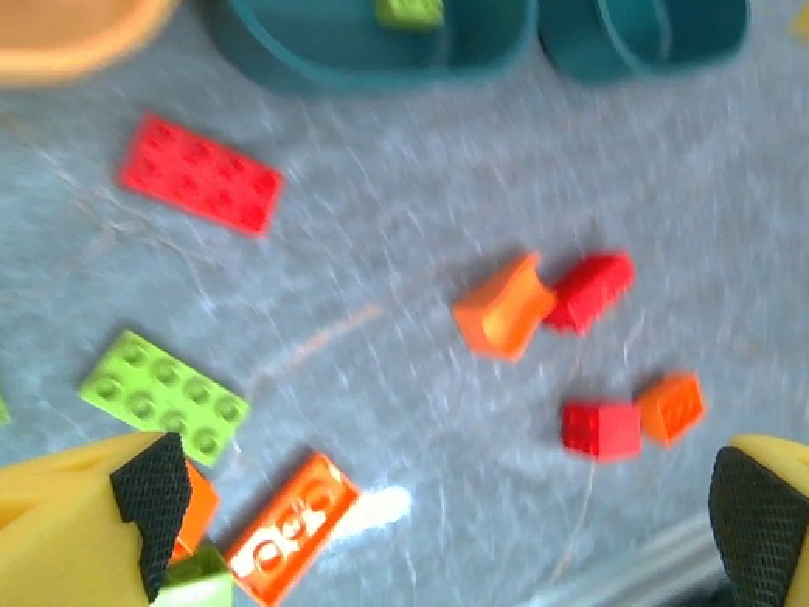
Suppose a robot must pull the flat red plate located at 202,177, not push it, so it ends up further off-centre in the image. Which side of the flat red plate located at 202,177 should the gripper hold, right or left?
Options: right | left
left
For the flat red plate located at 202,177 to come early in a sideways sweep across the picture, which side should the sweep start on, right or left?
Options: left | right
left
